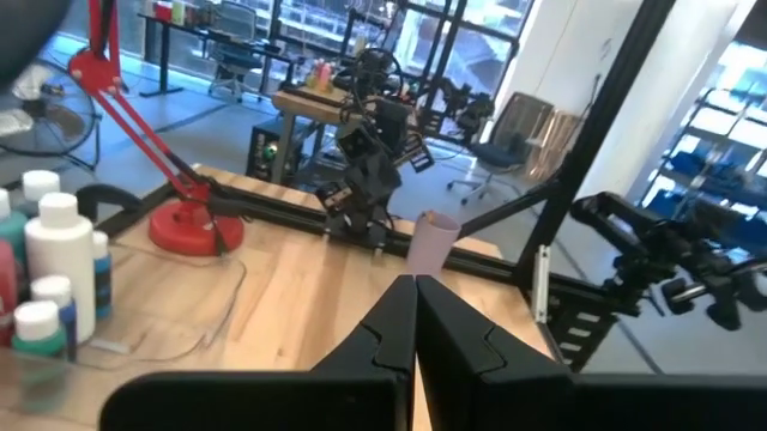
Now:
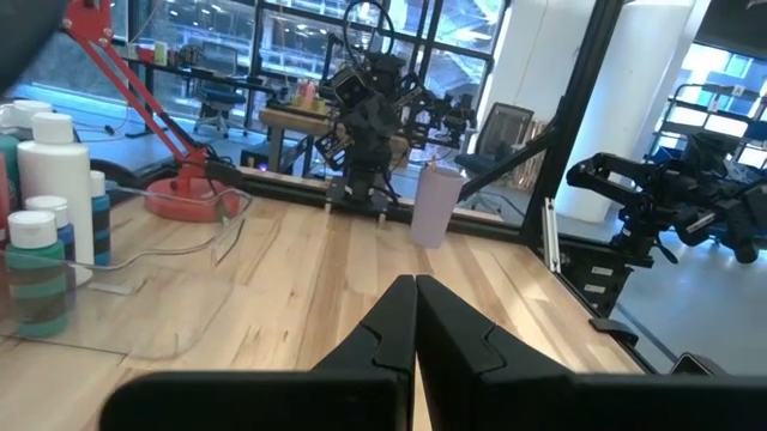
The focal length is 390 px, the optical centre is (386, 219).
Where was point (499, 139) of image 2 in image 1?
[514, 130]
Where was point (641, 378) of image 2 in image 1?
on the gripper
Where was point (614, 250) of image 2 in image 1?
[603, 297]
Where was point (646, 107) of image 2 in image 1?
[671, 108]
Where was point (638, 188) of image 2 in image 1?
[636, 238]
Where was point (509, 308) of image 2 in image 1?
hidden
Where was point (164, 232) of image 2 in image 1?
[164, 270]
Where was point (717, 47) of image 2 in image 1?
[756, 46]
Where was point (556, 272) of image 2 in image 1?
[540, 322]
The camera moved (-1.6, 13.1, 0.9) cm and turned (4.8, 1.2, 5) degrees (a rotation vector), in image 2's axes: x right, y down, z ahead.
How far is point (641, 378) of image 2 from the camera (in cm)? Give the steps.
Same point in image 1: it moves with the camera, so can't triangulate
Depth ≈ 3.6 cm
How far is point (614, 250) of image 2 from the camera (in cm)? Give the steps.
Same point in image 1: (603, 297)
Lens distortion: small
Corrected for the turn = (603, 297) rotated by (-4.8, -1.2, -5) degrees = (604, 311)
Parallax in y = 311 - 250 = 61 px
Pixels from centre = 311 - 219 = 92 px
Depth = (focal length × move down - pixels from centre × move ahead) / parallax = (390 × 13.1 - 92 × 0.9) / 61 = (5109 - 82.8) / 61 = 5026.2 / 61 = 82.4 cm
